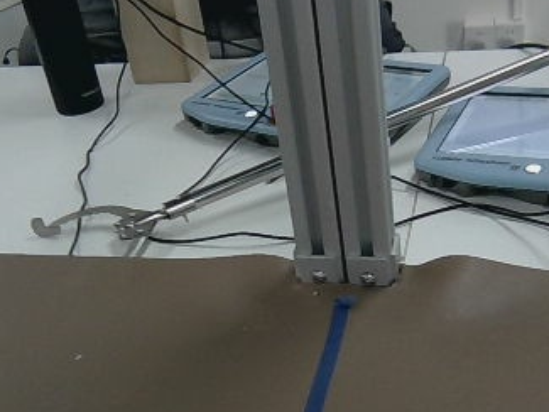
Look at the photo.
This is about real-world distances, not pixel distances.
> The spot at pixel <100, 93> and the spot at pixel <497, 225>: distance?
about 675 millimetres
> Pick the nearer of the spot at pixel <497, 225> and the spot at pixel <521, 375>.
the spot at pixel <521, 375>
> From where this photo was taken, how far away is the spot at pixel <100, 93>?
about 1180 millimetres
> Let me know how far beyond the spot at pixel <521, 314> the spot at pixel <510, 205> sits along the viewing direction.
about 292 millimetres
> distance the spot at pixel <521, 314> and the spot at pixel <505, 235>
about 263 millimetres
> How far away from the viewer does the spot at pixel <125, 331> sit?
about 536 millimetres
